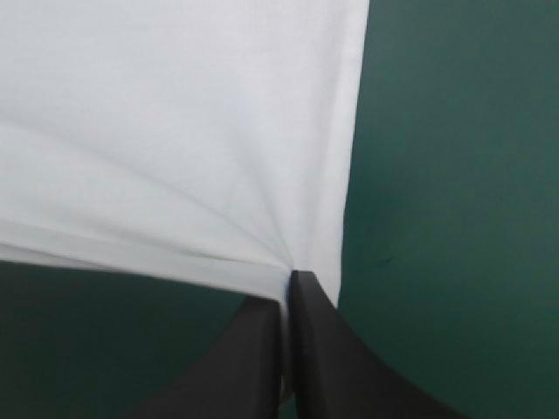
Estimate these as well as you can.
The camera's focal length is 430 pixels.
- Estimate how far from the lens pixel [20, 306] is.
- I'd estimate 27.4 centimeters.
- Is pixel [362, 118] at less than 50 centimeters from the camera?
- Yes.
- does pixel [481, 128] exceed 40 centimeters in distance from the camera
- No.
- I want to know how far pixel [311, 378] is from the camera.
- About 7.0 centimeters.
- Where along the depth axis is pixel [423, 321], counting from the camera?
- It's about 24.1 centimeters away.
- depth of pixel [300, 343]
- I'd say 9.0 centimeters.
